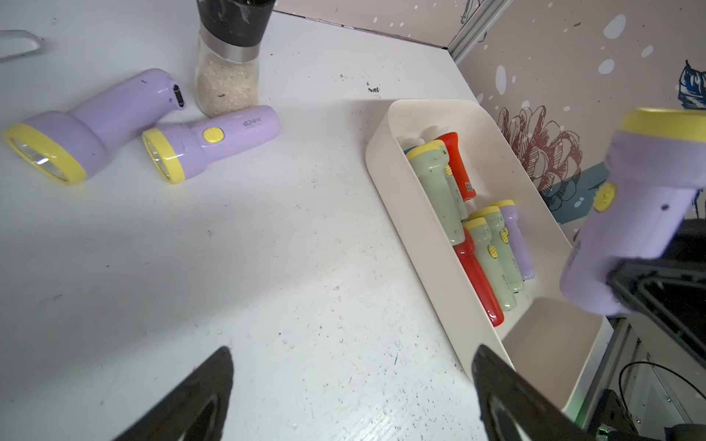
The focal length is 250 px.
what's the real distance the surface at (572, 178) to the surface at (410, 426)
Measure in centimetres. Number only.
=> 60.5
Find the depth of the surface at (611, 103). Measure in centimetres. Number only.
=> 48.5
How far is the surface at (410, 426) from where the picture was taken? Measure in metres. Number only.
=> 0.248
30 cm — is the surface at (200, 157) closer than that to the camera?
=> Yes.
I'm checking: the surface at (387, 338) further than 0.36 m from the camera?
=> No.
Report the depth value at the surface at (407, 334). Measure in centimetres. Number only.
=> 28.5
